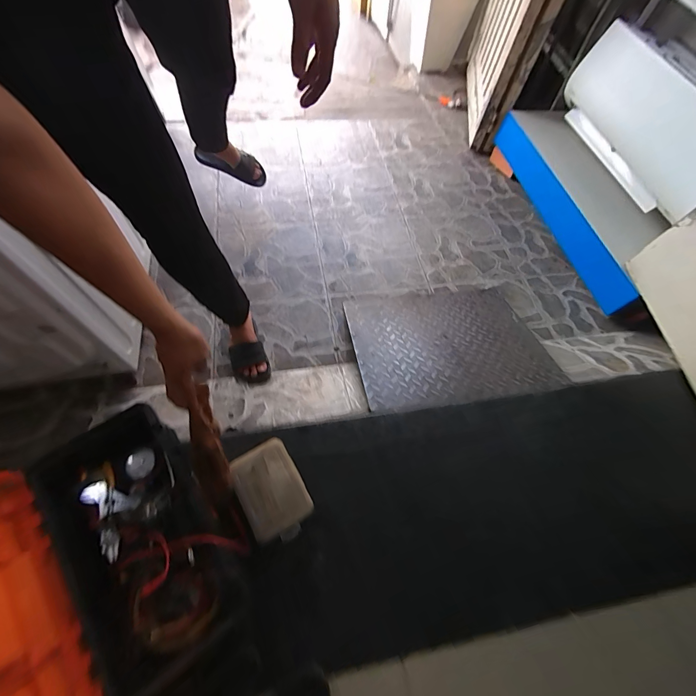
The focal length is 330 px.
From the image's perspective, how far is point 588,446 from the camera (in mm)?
833

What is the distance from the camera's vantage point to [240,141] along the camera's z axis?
5.369 ft

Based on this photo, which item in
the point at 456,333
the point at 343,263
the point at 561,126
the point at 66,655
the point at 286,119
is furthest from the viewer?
the point at 286,119

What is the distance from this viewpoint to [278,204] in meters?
1.412

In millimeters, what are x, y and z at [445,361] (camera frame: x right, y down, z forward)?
(297, 43, 1002)

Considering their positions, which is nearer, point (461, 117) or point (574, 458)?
point (574, 458)

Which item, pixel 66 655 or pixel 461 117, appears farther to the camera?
pixel 461 117

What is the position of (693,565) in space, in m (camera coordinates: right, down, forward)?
(0.816, 0.514, 0.771)

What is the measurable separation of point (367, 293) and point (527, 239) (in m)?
0.792

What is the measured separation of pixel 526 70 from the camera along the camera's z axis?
1406mm

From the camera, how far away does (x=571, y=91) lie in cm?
140.3

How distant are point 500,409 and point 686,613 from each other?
57.9 cm

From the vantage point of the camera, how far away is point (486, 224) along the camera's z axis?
1.461m

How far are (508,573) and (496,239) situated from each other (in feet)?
4.051

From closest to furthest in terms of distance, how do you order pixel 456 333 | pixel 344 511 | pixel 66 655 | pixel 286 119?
pixel 66 655 < pixel 344 511 < pixel 456 333 < pixel 286 119

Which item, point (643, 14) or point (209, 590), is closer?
point (209, 590)

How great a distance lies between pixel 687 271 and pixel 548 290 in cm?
38.9

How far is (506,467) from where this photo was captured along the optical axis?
2.664 ft

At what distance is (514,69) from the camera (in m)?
1.415

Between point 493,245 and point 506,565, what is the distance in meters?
1.186

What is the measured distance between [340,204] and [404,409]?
997 mm

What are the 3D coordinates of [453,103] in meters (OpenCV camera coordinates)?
(0.629, -1.458, 1.952)

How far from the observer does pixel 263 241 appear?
51.50 inches
